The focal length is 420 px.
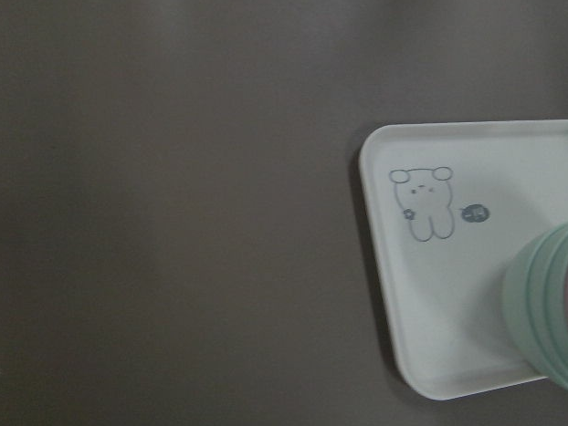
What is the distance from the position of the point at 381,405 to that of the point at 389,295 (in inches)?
3.25

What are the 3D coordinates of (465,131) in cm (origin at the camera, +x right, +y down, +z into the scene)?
(16.2, -7.3, 38.0)

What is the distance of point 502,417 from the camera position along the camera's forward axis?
33.7cm

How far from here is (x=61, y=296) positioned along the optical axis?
0.287m

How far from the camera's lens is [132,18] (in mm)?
336

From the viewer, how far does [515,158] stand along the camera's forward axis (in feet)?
1.275

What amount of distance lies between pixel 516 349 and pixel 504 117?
0.209 meters

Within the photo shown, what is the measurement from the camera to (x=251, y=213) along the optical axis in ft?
1.070

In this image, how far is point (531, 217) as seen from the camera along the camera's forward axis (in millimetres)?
380

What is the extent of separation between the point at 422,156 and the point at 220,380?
0.245 m

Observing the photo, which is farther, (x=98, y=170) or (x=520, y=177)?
(x=520, y=177)

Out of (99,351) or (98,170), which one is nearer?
(99,351)

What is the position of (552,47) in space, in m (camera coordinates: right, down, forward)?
(0.270, -0.167, 0.426)

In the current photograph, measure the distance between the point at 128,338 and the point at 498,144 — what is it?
0.351 m

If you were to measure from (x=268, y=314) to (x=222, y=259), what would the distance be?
5.3cm

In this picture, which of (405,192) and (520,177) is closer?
(405,192)

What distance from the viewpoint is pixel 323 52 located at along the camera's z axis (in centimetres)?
36.7

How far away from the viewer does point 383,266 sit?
335mm

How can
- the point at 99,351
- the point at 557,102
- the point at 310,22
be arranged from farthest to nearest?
the point at 557,102 > the point at 310,22 > the point at 99,351

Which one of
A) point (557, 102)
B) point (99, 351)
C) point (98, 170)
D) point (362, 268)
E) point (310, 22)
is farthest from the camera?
point (557, 102)

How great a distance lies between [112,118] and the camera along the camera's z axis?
31.8 cm

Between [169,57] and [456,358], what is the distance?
1.086 ft

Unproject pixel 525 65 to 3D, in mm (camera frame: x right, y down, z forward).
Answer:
(236, -145, 414)
